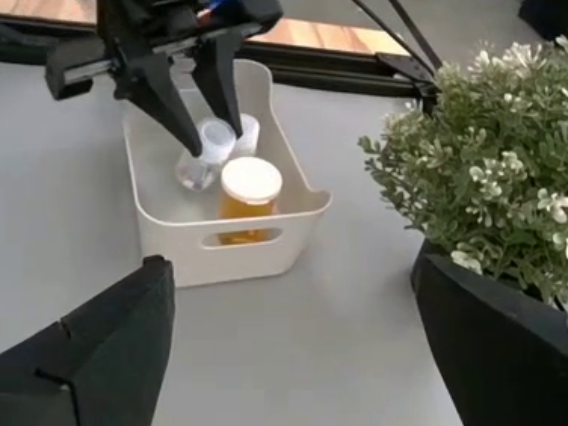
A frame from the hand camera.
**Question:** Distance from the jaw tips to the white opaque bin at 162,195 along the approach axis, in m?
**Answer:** 0.303 m

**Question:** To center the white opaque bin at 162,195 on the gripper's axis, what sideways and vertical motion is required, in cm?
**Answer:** left: 9.6 cm, down: 9.2 cm

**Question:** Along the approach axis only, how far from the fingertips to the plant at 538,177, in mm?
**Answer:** 163 mm

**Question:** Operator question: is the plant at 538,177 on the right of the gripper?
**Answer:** yes

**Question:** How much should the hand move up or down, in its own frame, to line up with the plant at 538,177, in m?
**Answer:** down: 0.030 m

